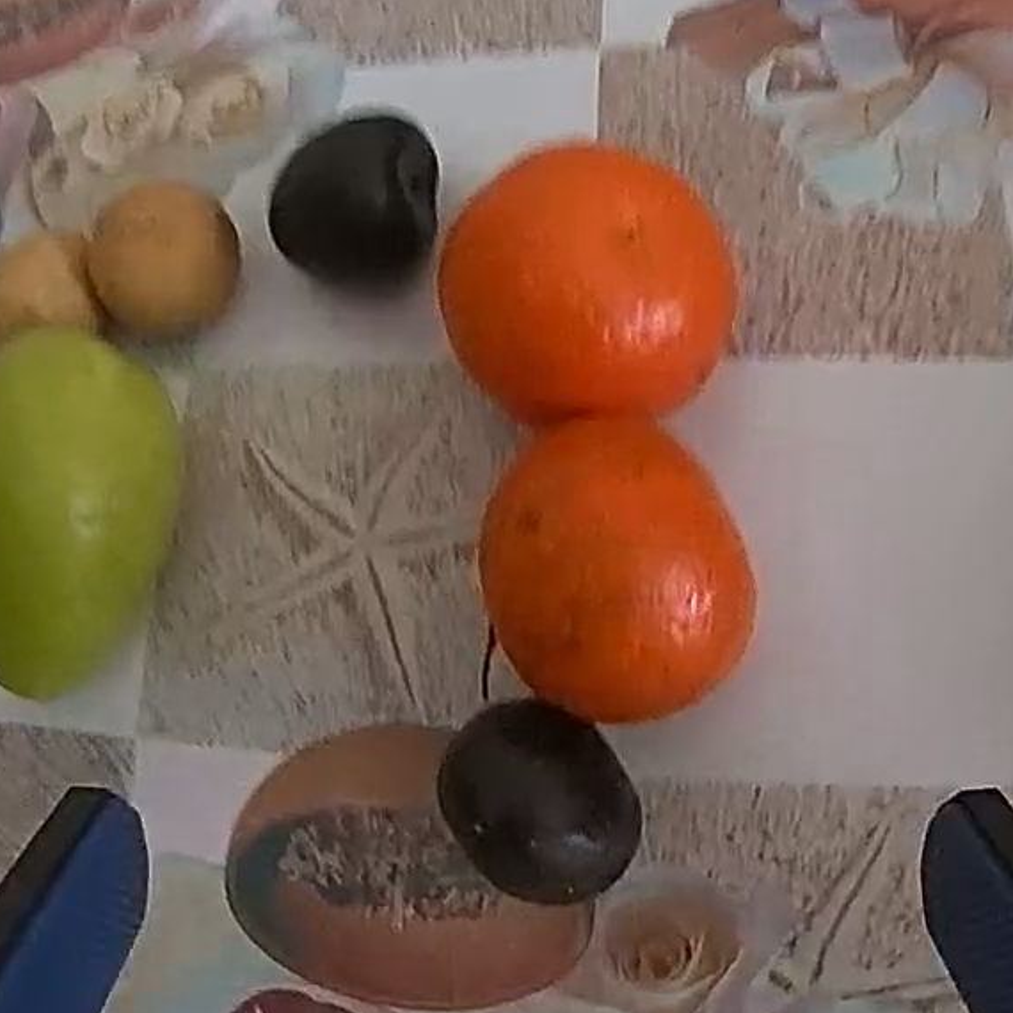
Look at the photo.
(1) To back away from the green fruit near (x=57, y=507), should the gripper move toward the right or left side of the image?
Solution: right
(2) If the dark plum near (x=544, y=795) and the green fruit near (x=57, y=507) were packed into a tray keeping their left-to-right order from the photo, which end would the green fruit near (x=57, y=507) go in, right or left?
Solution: left
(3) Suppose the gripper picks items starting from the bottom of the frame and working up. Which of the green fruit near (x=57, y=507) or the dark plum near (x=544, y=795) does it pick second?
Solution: the green fruit
